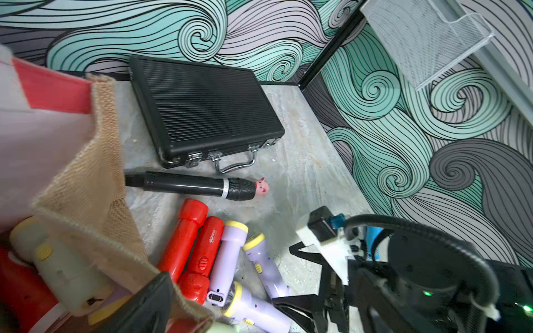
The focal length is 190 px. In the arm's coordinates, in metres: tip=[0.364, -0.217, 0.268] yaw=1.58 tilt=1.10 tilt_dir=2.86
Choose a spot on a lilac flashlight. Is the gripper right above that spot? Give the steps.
Lilac flashlight: pixel (236, 230)
Where the gripper would land: (184, 287)
Gap right in the picture ≈ 0.069 m
Gap up in the picture ≈ 0.082 m
Picture right, in the arm's axes = (cos(yaw), sin(yaw)) = (cos(1.58), sin(1.58)) = (-0.009, 1.000)
Picture up, in the arm's axes = (-sin(yaw), cos(yaw)) = (-1.000, -0.009)
Move = gap right × picture right + gap up × picture up = 0.069 × (-0.009, 1.000) + 0.082 × (-1.000, -0.009) = (-0.083, 0.068) m
Goal = tip + move = (0.364, -0.217) + (-0.083, 0.068) = (0.281, -0.149) m
Distance to move = √((-0.083)² + 0.068²) = 0.107 m
Lined up (within 0.02 m)? 0.107 ≥ 0.02, so no
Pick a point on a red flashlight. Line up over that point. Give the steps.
Red flashlight: pixel (193, 213)
Where the gripper would land: (184, 287)
Gap right in the picture ≈ -0.009 m, ignoring height (the point only appears right of the landing spot because of the viewpoint)
Gap up in the picture ≈ 0.099 m
Picture right, in the arm's axes = (cos(yaw), sin(yaw)) = (cos(1.58), sin(1.58)) = (-0.009, 1.000)
Picture up, in the arm's axes = (-sin(yaw), cos(yaw)) = (-1.000, -0.009)
Move = gap right × picture right + gap up × picture up = -0.009 × (-0.009, 1.000) + 0.099 × (-1.000, -0.009) = (-0.099, -0.010) m
Goal = tip + move = (0.364, -0.217) + (-0.099, -0.010) = (0.265, -0.227) m
Distance to move = √((-0.099)² + (-0.010)²) = 0.100 m
Lined up before moving (within 0.02 m)? 0.100 ≥ 0.02, so no
